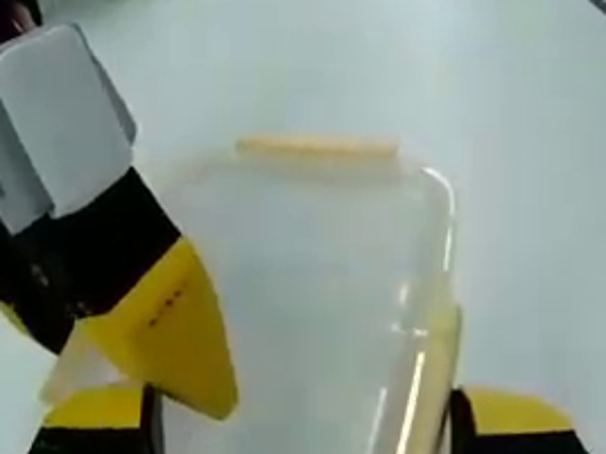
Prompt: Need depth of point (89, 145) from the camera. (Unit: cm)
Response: 7.2 cm.

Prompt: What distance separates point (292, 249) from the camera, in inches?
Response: 9.2 in.

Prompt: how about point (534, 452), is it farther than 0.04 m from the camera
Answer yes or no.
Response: Yes.

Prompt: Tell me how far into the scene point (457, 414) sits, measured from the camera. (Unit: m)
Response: 0.095 m.

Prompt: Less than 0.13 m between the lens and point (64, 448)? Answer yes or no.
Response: Yes.

